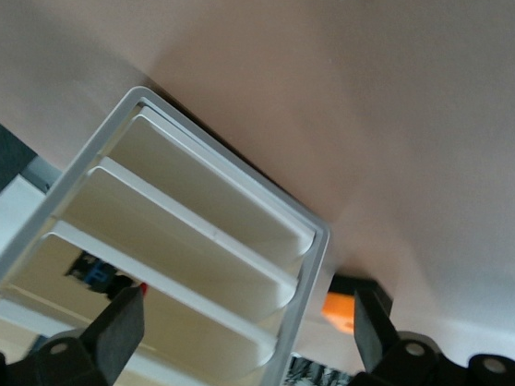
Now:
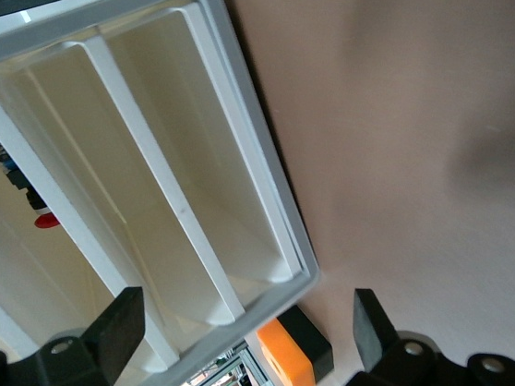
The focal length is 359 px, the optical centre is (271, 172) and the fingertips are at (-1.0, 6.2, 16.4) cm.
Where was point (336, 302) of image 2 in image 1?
[358, 240]
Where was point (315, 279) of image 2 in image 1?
[328, 231]
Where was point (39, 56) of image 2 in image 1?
[77, 188]
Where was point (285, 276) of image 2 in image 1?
[308, 244]
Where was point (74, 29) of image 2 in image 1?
[87, 163]
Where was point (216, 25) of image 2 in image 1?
[163, 111]
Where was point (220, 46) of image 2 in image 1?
[172, 121]
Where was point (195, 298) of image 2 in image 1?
[261, 300]
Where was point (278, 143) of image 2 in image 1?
[244, 158]
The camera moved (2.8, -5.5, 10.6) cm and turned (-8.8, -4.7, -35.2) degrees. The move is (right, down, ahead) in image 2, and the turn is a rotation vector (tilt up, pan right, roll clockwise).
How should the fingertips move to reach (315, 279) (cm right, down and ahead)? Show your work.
Same point in image 1: (328, 231)
Lens distortion: small
Corrected for the turn = (328, 231) rotated by (8.8, 4.7, 35.2) degrees = (327, 210)
Disparity in y = 210 - 279 = -69 px
Pixels from centre = 210 - 172 = 38 px
Depth = (focal length · move down - pixels from centre · move ahead) / disparity = (359 · (-5.5) - 38 · 10.6) / (-69) = (-1974.5 - 402.8) / (-69) = -2377.3 / (-69) = 34.5 cm
Right of the camera = (x - centre x) · depth / focal length = (315 - 271) · 34.5 / 359 = 4.2 cm
Down from the camera = (y - centre y) · depth / focal length = (279 - 172) · 34.5 / 359 = 10.3 cm
Offset = (right, down, depth) - fingertips = (4.2, 10.3, 34.5) - (-1.0, 6.2, 16.4) = (5.2, 4.1, 18.1) cm
Between the fingers? no
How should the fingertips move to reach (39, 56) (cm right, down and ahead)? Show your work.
Same point in image 1: (77, 188)
Lens distortion: small
Corrected for the turn = (77, 188) rotated by (8.8, 4.7, 35.2) degrees = (149, 31)
Disparity in x = 149 - 39 = 110 px
Pixels from centre = 149 - 271 = -122 px
Depth = (focal length · move right - pixels from centre · move ahead) / disparity = (359 · 2.8 - (-122) · 10.6) / 110 = (1005.2 - (-1293.2)) / 110 = 2298.4 / 110 = 20.9 cm
Right of the camera ≈ -13.7 cm
Down from the camera ≈ -6.8 cm
Offset = (right, down, depth) - fingertips = (-13.7, -6.8, 20.9) - (-1.0, 6.2, 16.4) = (-12.7, -13.0, 4.5) cm
Between the fingers? no
